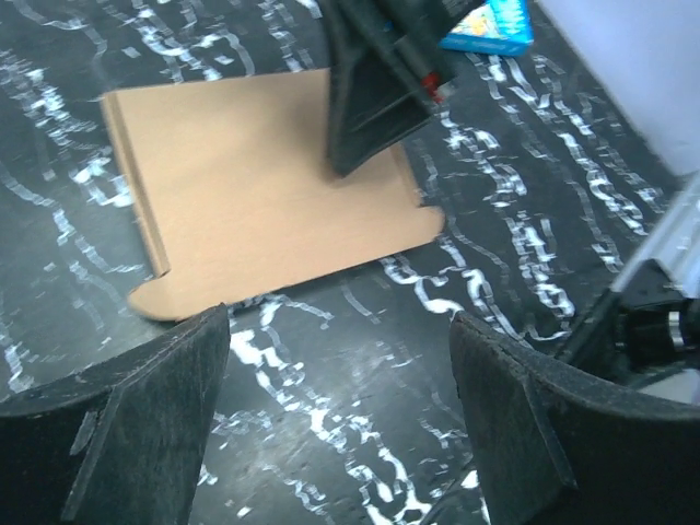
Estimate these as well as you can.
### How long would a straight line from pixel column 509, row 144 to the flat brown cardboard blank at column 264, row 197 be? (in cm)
Just about 27.4 cm.

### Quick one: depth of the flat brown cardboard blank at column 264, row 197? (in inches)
Depth: 12.0 in.

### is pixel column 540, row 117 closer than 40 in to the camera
Yes

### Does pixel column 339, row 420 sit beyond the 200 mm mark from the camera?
Yes

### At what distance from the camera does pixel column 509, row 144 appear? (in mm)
Around 439 mm.

